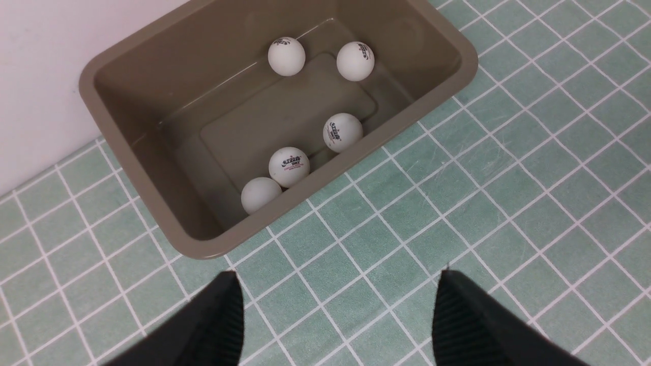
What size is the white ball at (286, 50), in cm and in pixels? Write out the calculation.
True size ≈ 3.9 cm
Endpoints: (286, 37), (286, 75)
Apparent size = 75 − 37 = 38 px
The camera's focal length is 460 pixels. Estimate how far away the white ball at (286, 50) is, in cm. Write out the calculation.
Distance from the camera = focal length × true size / apparent size = 460 × 3.9 / 38 = 47.2 cm
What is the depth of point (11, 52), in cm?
36.8
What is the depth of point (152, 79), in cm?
45.1
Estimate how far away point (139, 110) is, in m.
0.463
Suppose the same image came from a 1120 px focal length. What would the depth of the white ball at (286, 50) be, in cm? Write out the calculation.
Distance from the camera = focal length × true size / apparent size = 1120 × 3.9 / 38 = 114.9 cm
